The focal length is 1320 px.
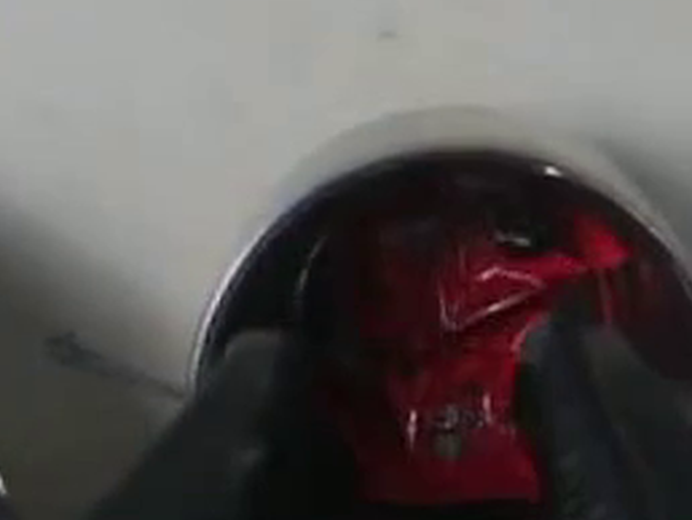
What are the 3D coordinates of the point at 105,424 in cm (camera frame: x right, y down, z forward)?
(-4.2, 2.9, 24.6)

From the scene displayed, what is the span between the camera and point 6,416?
247 mm

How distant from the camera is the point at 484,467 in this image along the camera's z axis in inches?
8.07

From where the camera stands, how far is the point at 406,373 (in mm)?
203

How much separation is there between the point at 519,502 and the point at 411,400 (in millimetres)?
22

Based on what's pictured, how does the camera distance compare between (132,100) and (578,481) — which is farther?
(132,100)

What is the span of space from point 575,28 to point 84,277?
3.88 inches

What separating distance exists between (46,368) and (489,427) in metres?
0.09

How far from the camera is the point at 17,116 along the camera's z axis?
0.789 feet

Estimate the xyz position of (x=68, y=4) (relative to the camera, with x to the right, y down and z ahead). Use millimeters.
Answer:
(-50, -46, 237)

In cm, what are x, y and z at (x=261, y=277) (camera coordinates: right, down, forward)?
(-1.1, 0.2, 16.9)

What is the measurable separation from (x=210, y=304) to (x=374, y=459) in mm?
51

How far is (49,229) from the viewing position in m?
0.24

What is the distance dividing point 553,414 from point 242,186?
0.442 feet

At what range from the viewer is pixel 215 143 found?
0.24m

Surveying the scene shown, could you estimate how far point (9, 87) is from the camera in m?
0.24

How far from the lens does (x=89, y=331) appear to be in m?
0.24

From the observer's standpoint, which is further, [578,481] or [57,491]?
[57,491]

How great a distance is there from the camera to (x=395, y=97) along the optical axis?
0.23 m

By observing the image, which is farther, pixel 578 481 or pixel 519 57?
pixel 519 57

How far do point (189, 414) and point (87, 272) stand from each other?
146 mm
